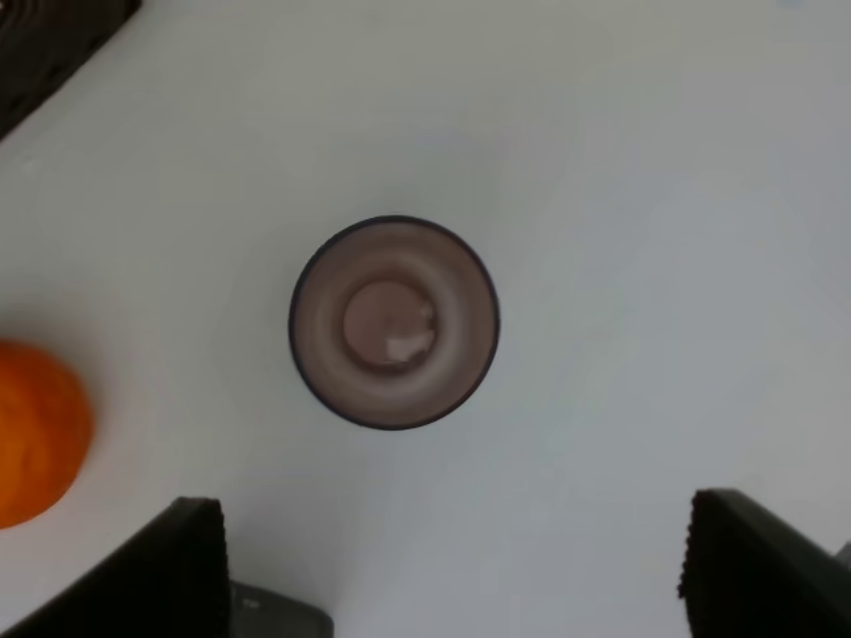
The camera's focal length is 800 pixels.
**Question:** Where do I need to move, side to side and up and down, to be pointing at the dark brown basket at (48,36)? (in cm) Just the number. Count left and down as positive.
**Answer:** [+13.4, -5.8]

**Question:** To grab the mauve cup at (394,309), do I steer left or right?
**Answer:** left

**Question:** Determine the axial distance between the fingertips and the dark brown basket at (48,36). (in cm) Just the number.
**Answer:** 19.6

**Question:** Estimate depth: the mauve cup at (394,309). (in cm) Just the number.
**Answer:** 35.3

